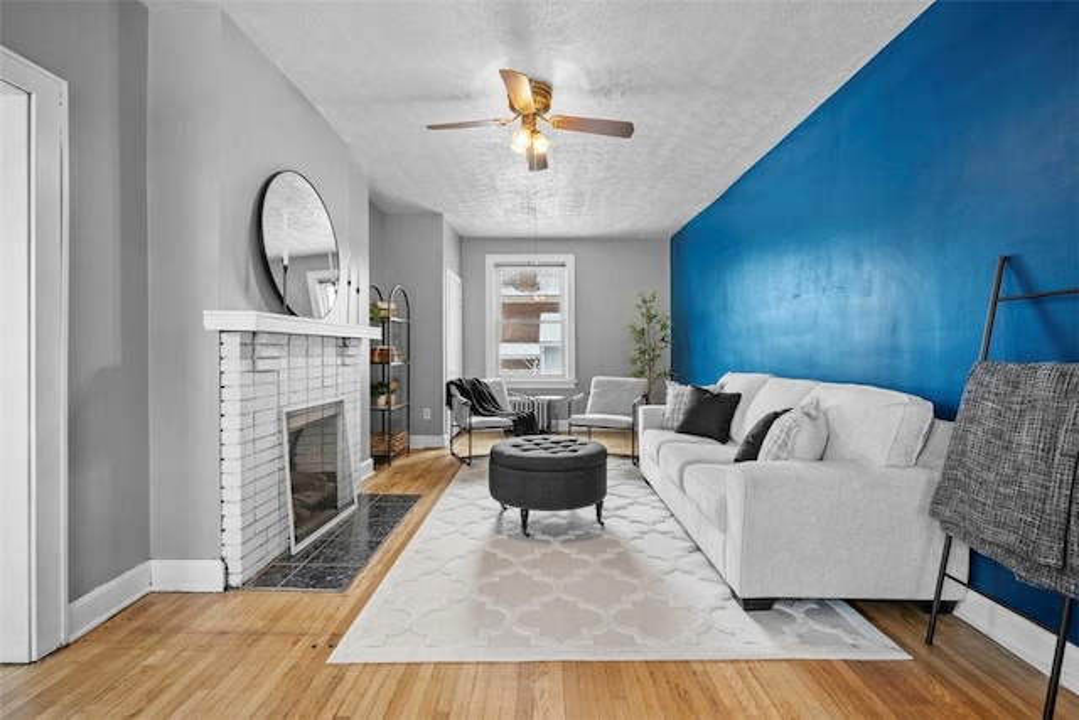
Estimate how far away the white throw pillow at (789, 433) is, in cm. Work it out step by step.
Edge pixels: (764, 437), (828, 436)
Physical size ≈ 30.5 cm
Apparent size = sqrt((828 - 764)^2 + (437 - 436)^2) = 64 px
Focal length ≈ 580 px
Depth = focal length * physical size / apparent size = 580 * 30.5 / 64 = 276.4 cm
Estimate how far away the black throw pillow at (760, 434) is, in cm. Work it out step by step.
Edge pixels: (734, 462), (791, 409)
Physical size ≈ 42.0 cm
Apparent size = sqrt((791 - 734)^2 + (462 - 409)^2) = 78 px
Depth = focal length * physical size / apparent size = 580 * 42.0 / 78 = 312.3 cm
